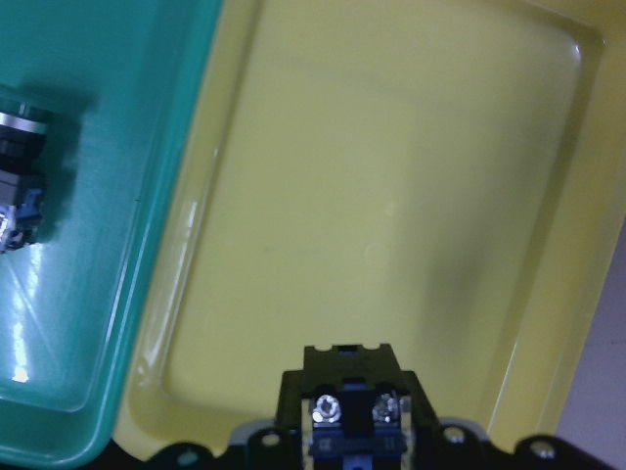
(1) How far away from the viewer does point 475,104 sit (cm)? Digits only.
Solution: 27.8
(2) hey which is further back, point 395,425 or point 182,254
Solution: point 182,254
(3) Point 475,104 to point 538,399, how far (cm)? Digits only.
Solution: 18.7
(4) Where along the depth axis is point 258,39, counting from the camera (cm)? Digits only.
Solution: 25.6
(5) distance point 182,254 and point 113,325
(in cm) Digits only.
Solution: 5.1
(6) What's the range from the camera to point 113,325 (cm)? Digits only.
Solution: 23.7
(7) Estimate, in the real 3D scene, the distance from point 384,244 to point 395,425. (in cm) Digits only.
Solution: 17.2
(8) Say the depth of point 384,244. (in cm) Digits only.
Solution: 28.0
